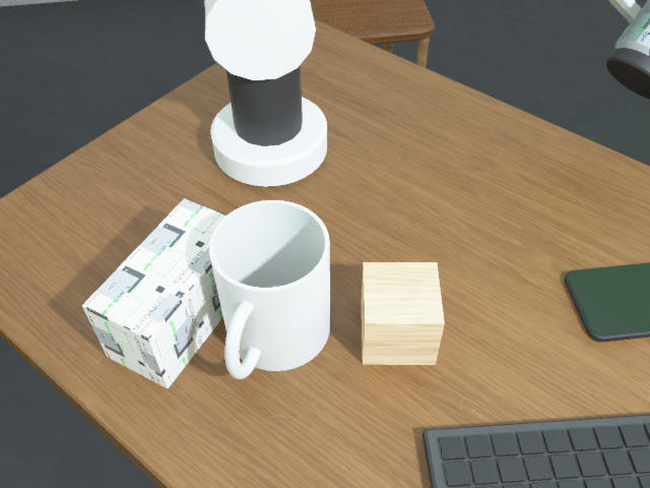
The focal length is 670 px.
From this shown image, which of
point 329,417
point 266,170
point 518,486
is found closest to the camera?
point 518,486

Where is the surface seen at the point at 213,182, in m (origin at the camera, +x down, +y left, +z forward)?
(-0.063, 0.114, 0.684)

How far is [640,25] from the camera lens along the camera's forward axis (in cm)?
64.4

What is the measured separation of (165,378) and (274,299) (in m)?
0.123

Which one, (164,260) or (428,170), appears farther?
(428,170)

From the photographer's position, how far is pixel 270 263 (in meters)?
0.569

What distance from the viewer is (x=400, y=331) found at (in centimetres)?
50.5

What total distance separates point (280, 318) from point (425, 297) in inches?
4.47

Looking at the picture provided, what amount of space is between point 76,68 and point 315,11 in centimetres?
108.5

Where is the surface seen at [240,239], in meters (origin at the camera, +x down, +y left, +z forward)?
(-0.004, 0.067, 0.530)

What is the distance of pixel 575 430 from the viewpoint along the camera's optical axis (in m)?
0.485

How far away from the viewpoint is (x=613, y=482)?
0.460m

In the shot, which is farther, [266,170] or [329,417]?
[266,170]

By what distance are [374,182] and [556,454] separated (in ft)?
1.042

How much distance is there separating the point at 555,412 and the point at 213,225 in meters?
0.307

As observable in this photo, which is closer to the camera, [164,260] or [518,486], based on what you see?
[518,486]

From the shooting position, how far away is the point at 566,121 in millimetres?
2215

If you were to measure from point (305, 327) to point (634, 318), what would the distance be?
0.280m

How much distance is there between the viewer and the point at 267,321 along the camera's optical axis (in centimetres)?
48.6

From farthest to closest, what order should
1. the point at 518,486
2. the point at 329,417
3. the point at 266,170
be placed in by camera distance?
the point at 266,170
the point at 329,417
the point at 518,486

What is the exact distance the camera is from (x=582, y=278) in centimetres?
58.8

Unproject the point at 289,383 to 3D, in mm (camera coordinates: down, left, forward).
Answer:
(111, 28, 532)

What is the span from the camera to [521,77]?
2377 millimetres
